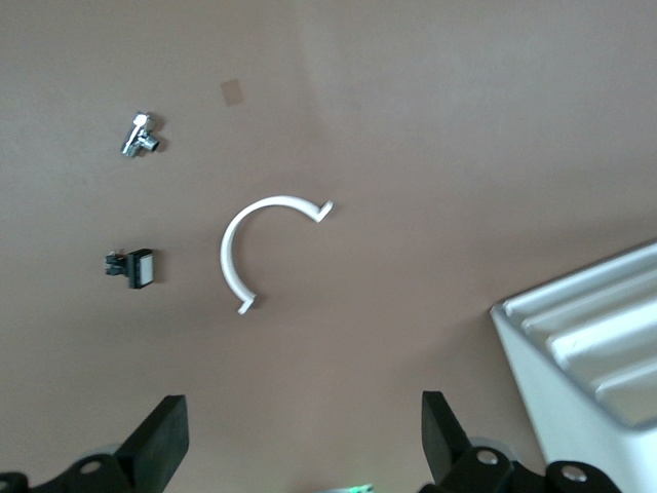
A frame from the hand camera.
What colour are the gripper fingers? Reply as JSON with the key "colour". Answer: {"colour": "black"}
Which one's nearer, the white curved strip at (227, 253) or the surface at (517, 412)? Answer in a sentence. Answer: Between the white curved strip at (227, 253) and the surface at (517, 412), the one more in the foreground is the white curved strip at (227, 253).
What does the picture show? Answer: A robot gripper's two dark fingers are over a brownish surface with a curved strip, two small fittings and a metal tray at the right.
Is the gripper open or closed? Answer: Open
